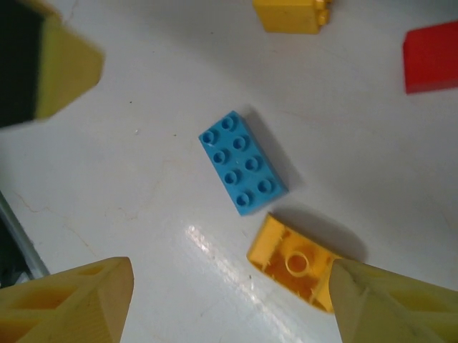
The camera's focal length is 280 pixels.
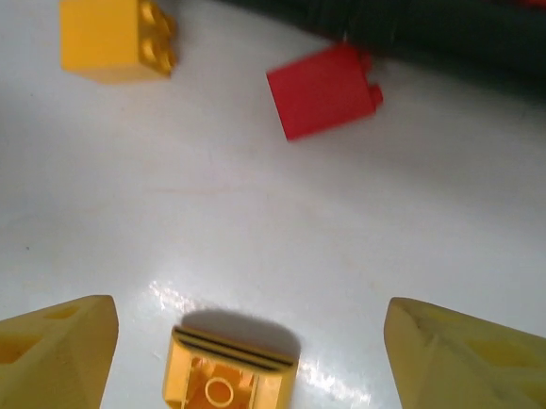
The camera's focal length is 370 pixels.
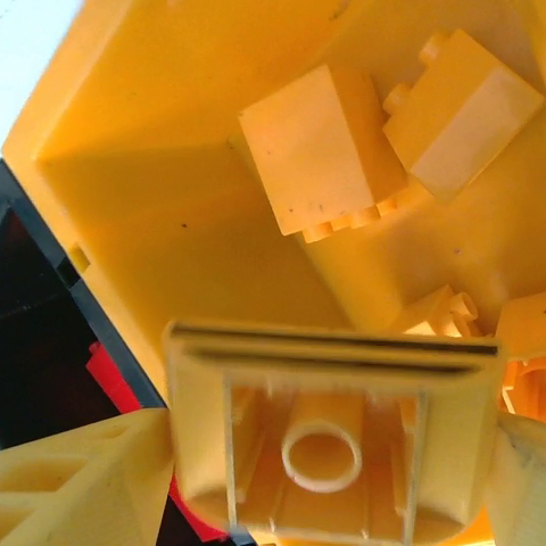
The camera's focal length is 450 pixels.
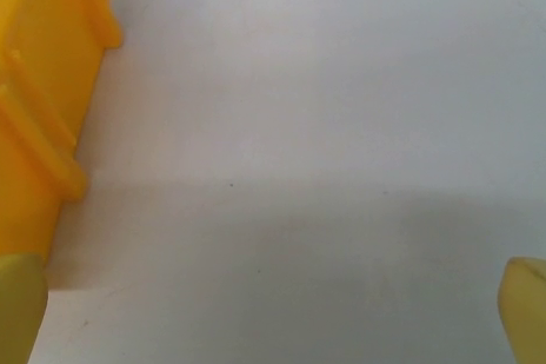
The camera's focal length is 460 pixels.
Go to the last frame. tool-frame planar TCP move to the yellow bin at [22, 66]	left by 3 inches / up by 1 inch
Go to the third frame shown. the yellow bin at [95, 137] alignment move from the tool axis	left by 2 inches / up by 2 inches
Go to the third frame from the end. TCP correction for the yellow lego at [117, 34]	left by 2 inches / up by 2 inches
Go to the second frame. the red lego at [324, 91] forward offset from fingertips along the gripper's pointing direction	3 inches
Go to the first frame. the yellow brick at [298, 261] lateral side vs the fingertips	right
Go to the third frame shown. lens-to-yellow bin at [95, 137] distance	4 inches
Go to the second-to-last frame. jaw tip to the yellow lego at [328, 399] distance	1 inch
